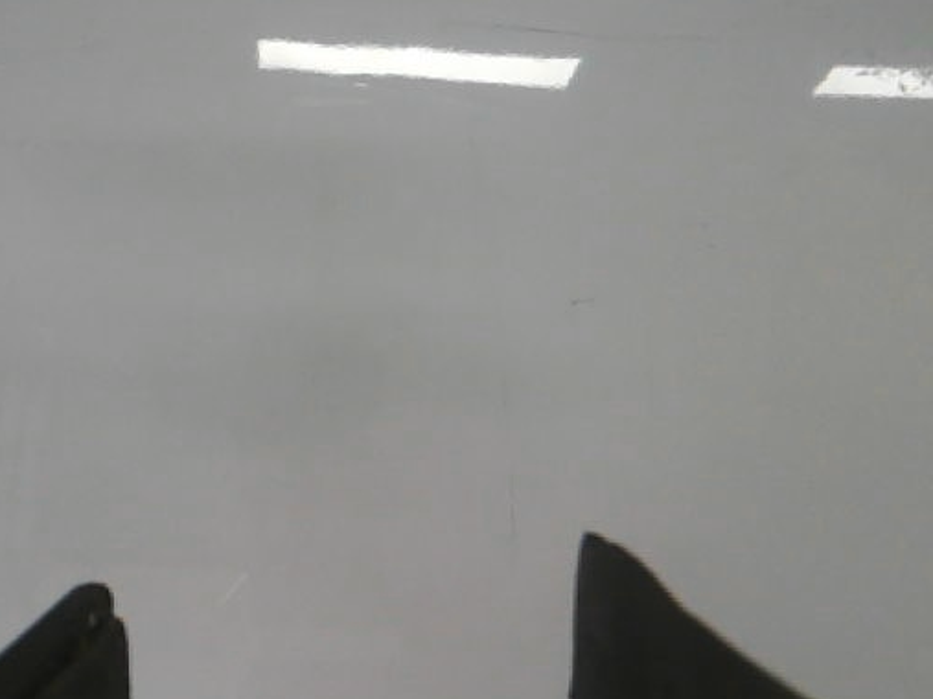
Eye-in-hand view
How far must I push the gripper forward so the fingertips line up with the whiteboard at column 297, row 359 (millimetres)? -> Around 245 millimetres to go.
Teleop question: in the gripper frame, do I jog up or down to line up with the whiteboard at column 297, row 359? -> The gripper should go down.
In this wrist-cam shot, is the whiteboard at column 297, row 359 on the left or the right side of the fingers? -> Left, that's it.
